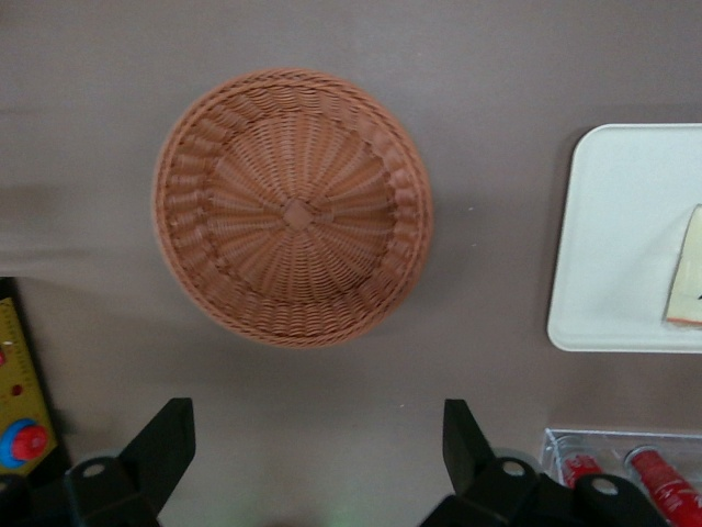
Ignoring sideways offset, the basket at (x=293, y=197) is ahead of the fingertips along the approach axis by 32.9 centimeters.
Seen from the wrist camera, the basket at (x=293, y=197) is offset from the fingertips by 5.3 centimeters left.
